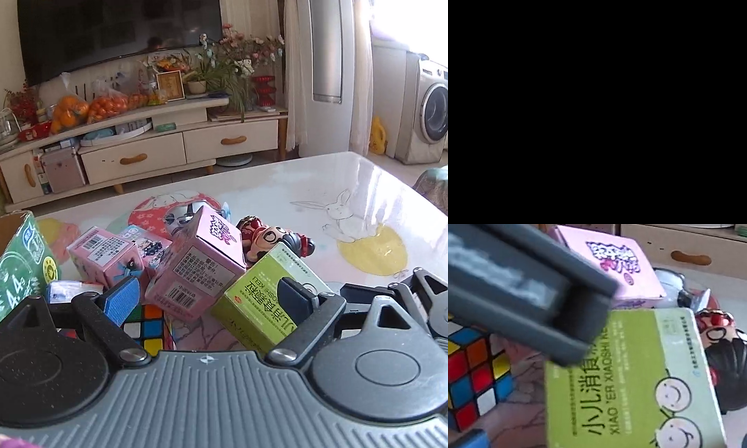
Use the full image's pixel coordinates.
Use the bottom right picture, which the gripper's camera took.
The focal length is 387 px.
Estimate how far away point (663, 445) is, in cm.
13.0
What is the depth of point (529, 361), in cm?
26.0
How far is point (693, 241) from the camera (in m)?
1.201
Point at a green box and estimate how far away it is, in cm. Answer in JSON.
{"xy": [635, 408], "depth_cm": 13.7}
